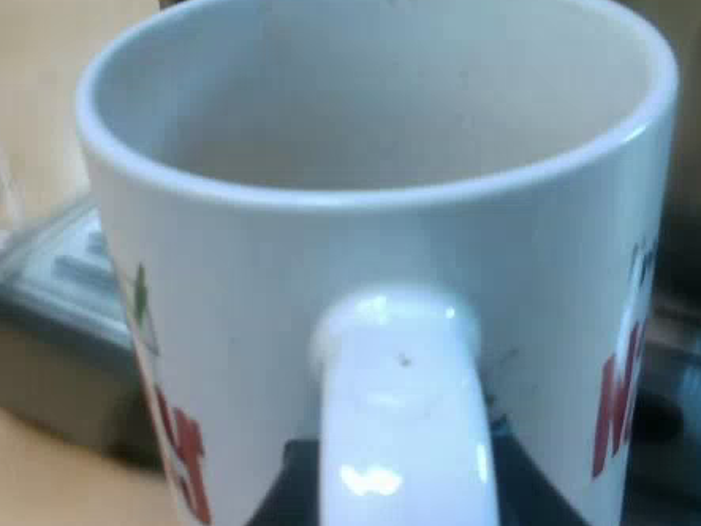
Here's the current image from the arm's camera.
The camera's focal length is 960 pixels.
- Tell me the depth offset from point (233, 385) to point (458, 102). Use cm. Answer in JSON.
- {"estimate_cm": 4.7}
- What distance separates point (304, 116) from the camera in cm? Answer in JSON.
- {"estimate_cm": 18.2}
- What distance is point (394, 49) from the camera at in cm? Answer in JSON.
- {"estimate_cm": 17.7}
